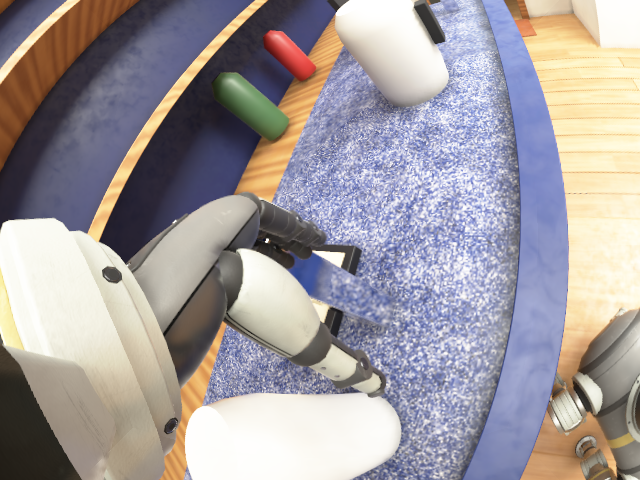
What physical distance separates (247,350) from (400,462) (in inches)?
14.23

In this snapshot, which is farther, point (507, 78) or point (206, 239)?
point (507, 78)

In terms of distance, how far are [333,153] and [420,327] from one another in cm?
42.6

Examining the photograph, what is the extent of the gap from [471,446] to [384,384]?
9.42 inches

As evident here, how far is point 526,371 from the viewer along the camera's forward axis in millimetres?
194

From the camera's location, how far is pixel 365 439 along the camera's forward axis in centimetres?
22.0

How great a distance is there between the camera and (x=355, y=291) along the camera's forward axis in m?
0.294

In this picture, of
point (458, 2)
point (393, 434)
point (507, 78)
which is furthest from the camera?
point (458, 2)

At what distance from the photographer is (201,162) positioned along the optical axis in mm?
824

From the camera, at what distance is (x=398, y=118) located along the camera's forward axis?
0.517 meters

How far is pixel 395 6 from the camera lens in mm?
335

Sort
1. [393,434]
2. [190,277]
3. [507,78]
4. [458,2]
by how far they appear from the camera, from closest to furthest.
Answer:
1. [190,277]
2. [393,434]
3. [507,78]
4. [458,2]

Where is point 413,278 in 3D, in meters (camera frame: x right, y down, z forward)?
(0.128, 0.053, 0.364)

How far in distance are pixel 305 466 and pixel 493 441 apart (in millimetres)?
183

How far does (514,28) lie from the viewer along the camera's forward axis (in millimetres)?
349

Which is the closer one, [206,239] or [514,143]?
[206,239]

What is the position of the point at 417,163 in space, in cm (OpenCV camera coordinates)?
(16.6, -13.0, 44.0)

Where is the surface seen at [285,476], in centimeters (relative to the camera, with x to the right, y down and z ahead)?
(-2.4, 16.6, 14.4)

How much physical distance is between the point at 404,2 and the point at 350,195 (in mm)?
380

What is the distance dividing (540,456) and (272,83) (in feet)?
6.209

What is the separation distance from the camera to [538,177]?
0.256 meters

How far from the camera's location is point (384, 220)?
0.438 m

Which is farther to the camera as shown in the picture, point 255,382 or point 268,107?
point 268,107
